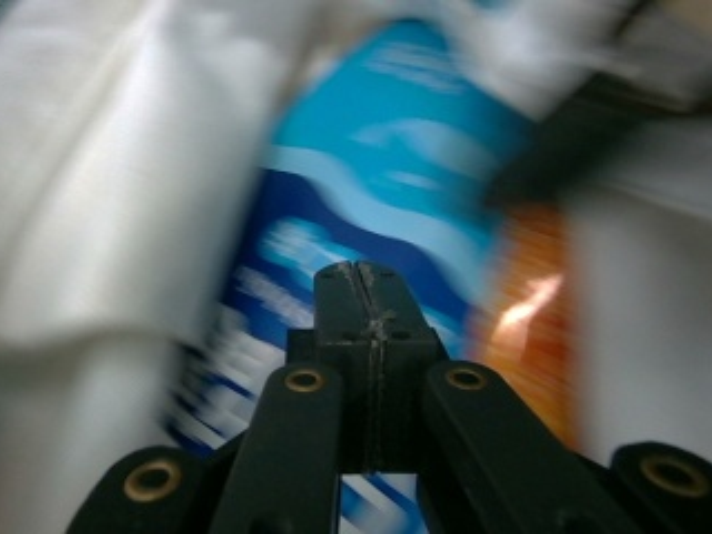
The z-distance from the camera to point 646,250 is 14.0 cm.
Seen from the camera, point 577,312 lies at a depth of 13.4 cm.
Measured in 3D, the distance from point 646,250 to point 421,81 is 8.1 cm.
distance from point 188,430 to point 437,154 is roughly 10.9 cm
